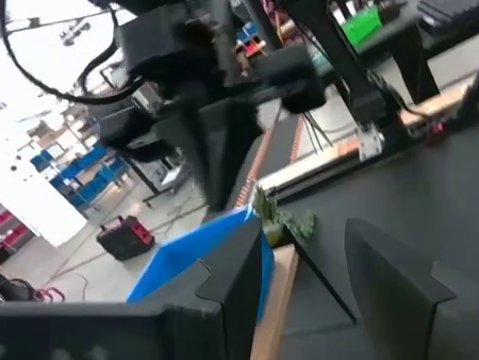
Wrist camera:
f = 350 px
(1) In the end effector frame, what up/down move lines me up with the blue basket at pixel 181,249?
A) down: 183 mm
B) up: 183 mm
Solution: A) down: 183 mm
(2) If you want to line up with the blue basket at pixel 181,249, is it a left or a right move?
A) right
B) left
Solution: B) left
(3) how far ahead of the gripper tips is the blue basket at pixel 181,249 along its axis
A) 71 mm
B) 537 mm
C) 274 mm
D) 140 mm
Solution: C) 274 mm
